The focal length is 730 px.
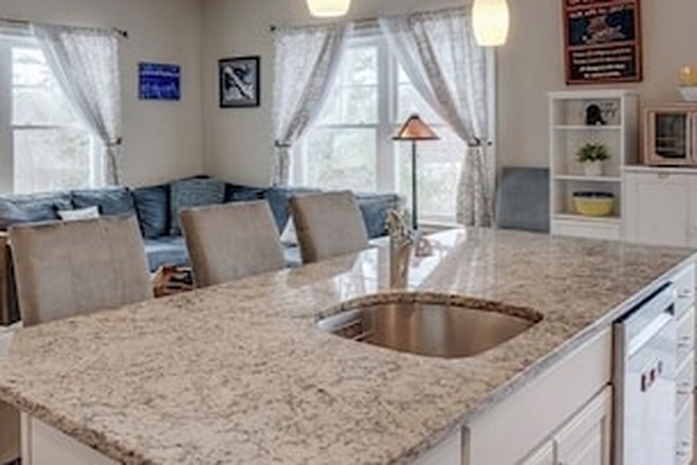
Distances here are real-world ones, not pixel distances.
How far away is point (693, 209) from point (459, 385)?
128 inches

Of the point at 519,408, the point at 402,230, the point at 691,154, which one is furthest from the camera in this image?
the point at 691,154

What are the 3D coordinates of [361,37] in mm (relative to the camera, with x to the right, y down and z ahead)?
(94, -1553, 5687)

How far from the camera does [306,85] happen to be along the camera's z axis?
5870 millimetres

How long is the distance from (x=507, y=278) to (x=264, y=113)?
13.7ft

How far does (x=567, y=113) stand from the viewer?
4.87 metres

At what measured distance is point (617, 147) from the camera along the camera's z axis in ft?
15.6

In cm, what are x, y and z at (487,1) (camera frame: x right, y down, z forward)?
(52, -88, 274)

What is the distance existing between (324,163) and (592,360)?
4.24 meters

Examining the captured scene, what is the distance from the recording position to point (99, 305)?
215cm

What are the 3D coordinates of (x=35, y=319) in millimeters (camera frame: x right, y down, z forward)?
(-877, 243, 1991)

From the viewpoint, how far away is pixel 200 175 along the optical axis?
22.0ft

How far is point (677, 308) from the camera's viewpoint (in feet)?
8.94

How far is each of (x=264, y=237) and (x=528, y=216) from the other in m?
2.67

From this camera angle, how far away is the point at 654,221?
4.32 metres

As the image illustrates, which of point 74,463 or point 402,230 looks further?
point 402,230

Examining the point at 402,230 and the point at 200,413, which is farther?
the point at 402,230

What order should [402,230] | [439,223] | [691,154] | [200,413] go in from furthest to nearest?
[439,223], [691,154], [402,230], [200,413]

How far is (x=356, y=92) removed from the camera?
19.2 ft

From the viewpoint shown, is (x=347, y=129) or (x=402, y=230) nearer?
(x=402, y=230)

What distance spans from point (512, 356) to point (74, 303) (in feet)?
4.01

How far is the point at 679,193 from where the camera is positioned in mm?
4236

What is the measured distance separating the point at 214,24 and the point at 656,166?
3.93 m
